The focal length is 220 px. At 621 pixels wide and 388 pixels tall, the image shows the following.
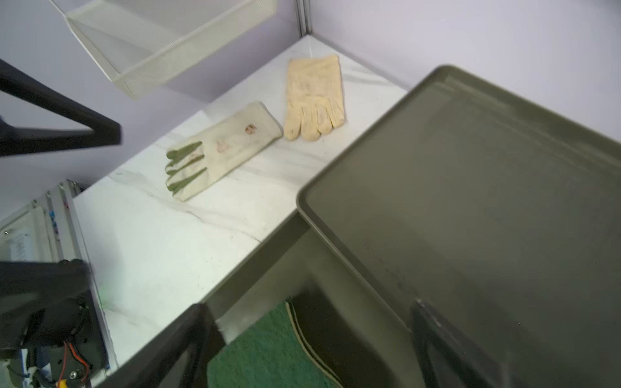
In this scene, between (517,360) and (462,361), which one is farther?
(517,360)

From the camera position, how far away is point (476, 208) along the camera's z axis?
0.518 feet

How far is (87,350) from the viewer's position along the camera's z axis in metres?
0.336

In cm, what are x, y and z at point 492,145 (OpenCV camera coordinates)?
(15.1, -3.3, 17.8)

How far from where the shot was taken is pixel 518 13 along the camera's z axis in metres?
0.312

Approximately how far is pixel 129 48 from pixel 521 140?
0.600 metres

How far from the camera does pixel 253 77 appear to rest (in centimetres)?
58.6

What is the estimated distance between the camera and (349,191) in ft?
0.579

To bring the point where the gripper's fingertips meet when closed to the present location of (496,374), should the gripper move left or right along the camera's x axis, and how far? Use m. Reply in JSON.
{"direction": "right", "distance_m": 0.050}

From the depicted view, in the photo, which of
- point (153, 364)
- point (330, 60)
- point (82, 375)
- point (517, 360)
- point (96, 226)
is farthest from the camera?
point (330, 60)

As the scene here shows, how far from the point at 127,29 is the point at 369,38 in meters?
0.501

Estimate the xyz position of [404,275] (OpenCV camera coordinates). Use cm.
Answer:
(6.5, 5.3, 14.5)

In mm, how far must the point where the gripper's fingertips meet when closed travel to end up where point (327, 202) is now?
90

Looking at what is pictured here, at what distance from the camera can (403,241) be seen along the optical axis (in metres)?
0.154

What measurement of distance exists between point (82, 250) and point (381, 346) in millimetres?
557

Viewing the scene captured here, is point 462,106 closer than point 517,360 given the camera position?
No

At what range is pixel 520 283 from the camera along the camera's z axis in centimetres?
13.5

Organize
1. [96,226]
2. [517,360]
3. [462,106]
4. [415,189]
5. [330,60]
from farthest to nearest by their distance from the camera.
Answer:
[330,60] → [96,226] → [462,106] → [415,189] → [517,360]

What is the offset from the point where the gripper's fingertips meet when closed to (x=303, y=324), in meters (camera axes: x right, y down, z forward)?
(-0.003, 0.061, 0.098)

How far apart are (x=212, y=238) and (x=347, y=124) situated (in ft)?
1.140

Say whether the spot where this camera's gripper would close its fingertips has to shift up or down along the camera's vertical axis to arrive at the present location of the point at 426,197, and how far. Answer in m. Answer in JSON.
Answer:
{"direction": "up", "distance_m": 0.045}

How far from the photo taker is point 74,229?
44.7cm

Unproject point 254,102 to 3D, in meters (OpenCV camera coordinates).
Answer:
(-0.129, -0.198, 0.533)

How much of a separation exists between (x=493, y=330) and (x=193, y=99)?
681 millimetres

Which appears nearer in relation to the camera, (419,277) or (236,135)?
(419,277)

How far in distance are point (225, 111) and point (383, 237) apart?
51.0 cm

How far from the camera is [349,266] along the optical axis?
0.478ft
